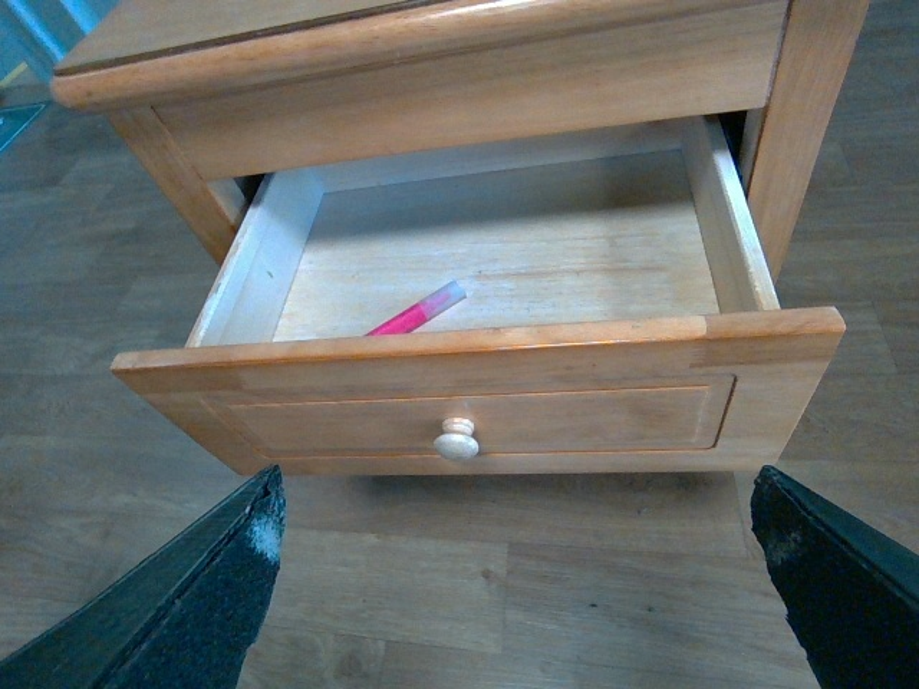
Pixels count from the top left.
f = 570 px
distance, fingertips to the open drawer at (488, 396) (inches) = 8.0
